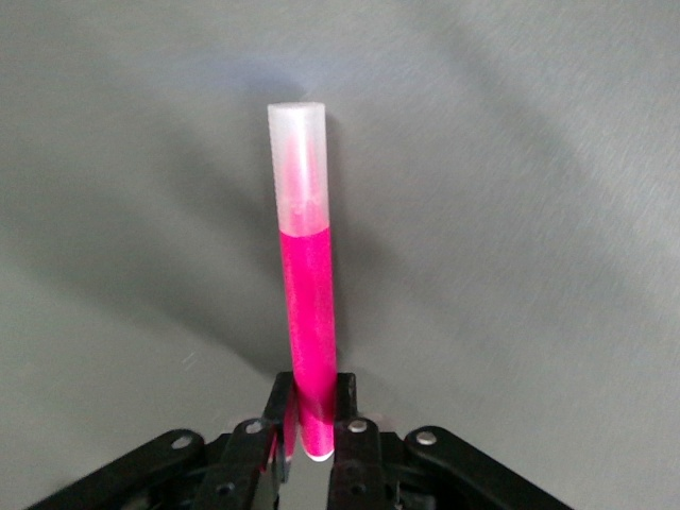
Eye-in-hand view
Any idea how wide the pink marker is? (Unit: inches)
0.6 in
